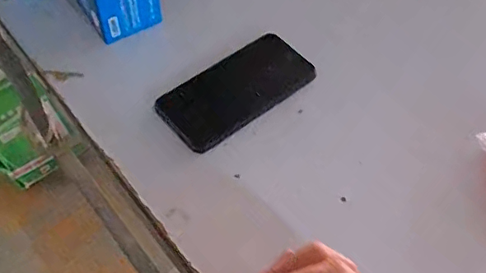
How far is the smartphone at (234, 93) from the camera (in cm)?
51.3
